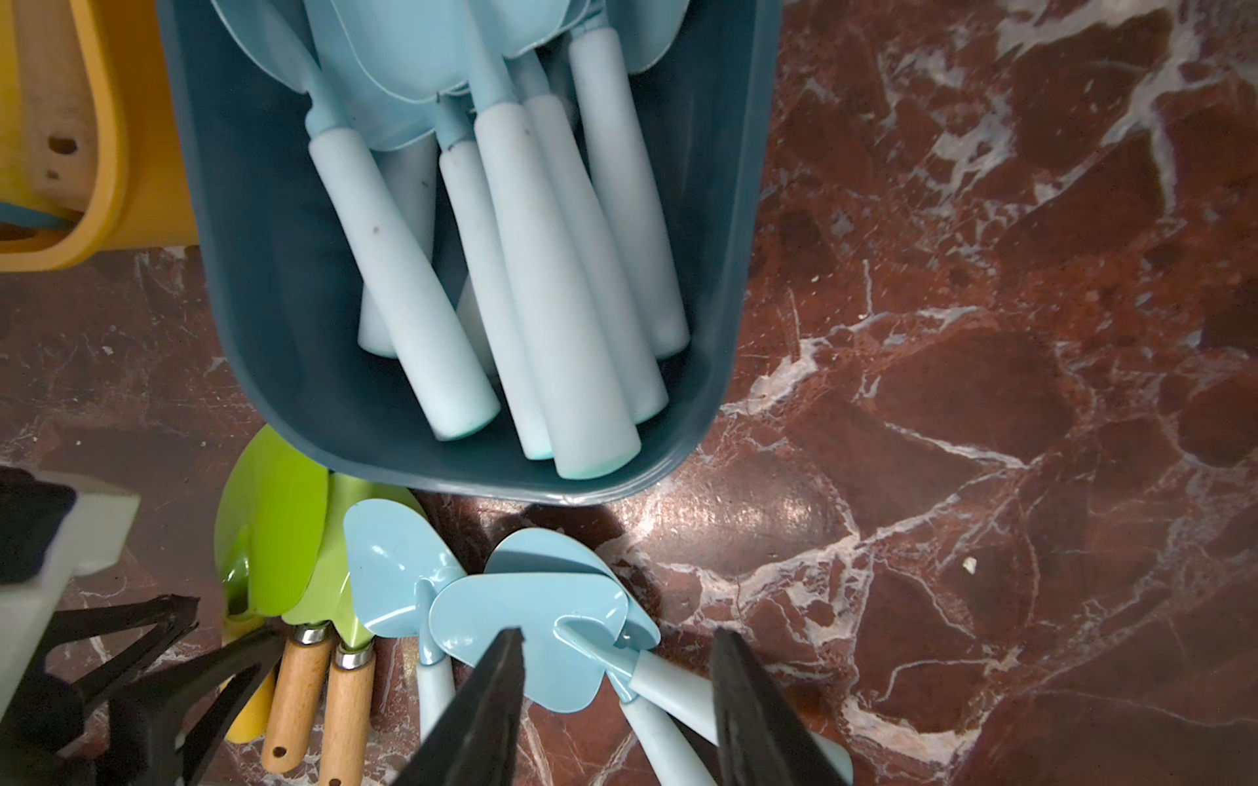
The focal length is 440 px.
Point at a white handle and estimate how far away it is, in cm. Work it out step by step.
Position in the image: (452, 388)
Opposite edges: (372, 294), (431, 266)
Size in the image = sqrt((431 - 372)^2 + (294 - 266)^2) = 65 px
Physical size ≈ 2.1 cm
Distance from the camera = focal length * physical size / size in the image = 440 * 2.1 / 65 = 14.2 cm
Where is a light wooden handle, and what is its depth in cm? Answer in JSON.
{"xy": [303, 667], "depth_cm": 24.2}
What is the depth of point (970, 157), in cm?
15.9
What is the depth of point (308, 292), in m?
0.166
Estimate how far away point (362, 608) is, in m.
0.227
